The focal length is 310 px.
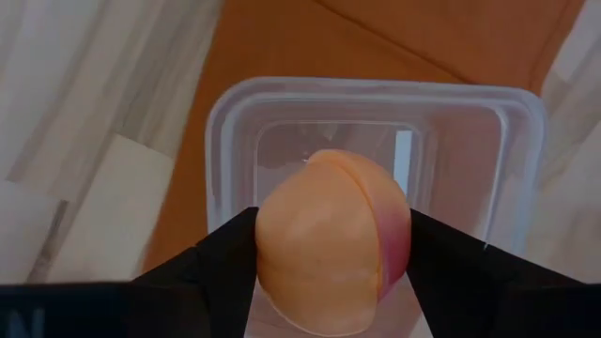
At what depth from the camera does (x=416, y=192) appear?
0.747 ft

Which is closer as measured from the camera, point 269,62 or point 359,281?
point 359,281

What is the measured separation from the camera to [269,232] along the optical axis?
85 mm

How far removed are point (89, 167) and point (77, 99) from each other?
0.039 m

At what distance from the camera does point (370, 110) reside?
0.662 ft

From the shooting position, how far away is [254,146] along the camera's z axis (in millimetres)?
195

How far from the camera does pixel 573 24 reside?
0.719ft

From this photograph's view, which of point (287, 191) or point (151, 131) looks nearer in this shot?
point (287, 191)

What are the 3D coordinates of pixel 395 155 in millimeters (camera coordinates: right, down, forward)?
(66, -12, 217)

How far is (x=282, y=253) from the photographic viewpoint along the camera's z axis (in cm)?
8.2

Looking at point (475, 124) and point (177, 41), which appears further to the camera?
point (475, 124)

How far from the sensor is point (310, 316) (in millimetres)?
87

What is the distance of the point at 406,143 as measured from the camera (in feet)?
0.709

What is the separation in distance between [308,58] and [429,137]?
0.104 m

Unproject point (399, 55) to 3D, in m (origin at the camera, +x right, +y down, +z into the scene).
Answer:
(0.063, -0.076, 0.197)

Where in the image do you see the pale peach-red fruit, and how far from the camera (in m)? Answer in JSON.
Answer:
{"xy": [331, 240], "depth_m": 0.079}

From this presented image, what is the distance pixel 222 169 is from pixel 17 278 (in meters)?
0.168

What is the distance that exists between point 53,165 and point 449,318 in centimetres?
21.1
